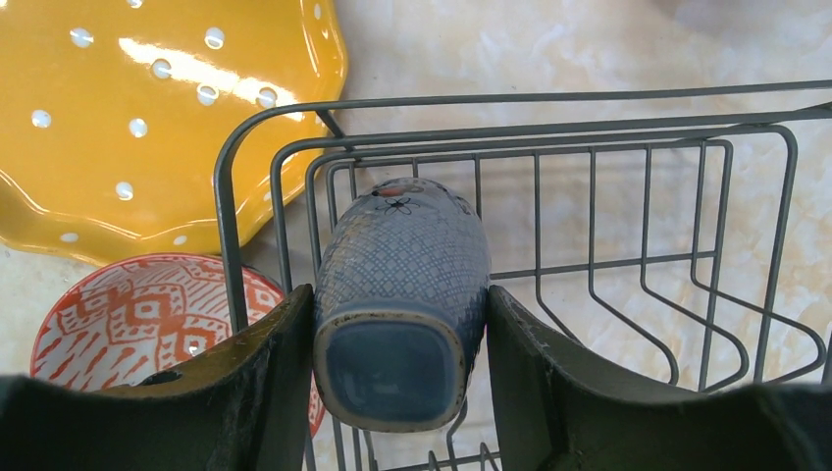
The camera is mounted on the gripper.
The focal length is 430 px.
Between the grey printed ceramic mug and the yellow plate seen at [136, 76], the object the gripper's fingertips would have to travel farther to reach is the yellow plate.
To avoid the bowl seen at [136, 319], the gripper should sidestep right.
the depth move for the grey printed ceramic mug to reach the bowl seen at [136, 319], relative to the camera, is farther
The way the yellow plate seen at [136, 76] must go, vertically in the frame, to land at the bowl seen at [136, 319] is down.
